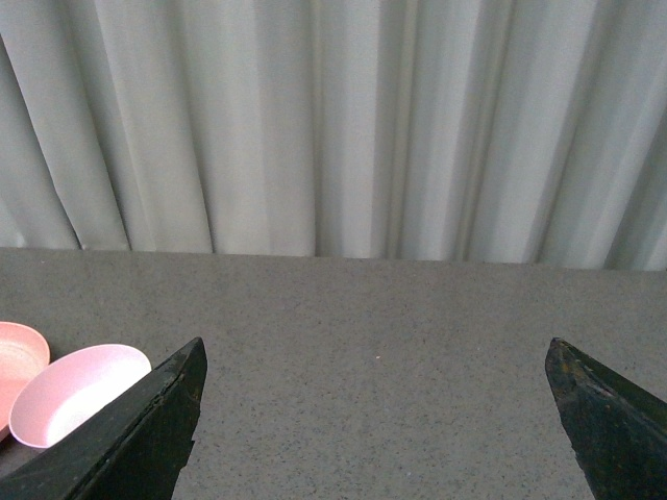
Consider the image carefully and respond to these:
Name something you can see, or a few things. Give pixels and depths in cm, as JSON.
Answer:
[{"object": "bowl", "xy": [73, 391], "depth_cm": 43.0}]

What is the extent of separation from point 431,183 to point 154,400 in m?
0.617

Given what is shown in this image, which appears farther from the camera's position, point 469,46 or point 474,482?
point 469,46

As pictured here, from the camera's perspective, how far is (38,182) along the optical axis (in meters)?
0.637

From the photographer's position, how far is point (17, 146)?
60.2 centimetres

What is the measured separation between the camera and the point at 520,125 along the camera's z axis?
60.2cm

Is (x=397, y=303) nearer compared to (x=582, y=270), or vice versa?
(x=397, y=303)

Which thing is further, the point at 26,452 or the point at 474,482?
the point at 26,452

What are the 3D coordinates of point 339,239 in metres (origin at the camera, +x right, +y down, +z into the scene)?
(0.009, -0.027, 0.702)

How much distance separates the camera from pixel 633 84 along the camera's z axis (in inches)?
21.76

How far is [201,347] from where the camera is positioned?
0.317 feet

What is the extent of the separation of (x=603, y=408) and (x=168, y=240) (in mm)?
691

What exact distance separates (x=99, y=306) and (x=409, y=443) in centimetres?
45.2

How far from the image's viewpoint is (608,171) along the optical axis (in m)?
0.612

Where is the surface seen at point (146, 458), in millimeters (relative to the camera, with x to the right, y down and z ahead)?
(-34, 37, 74)

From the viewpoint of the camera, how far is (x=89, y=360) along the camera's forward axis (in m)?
0.439

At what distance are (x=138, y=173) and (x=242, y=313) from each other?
264 millimetres

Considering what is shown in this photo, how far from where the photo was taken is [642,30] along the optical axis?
526 millimetres
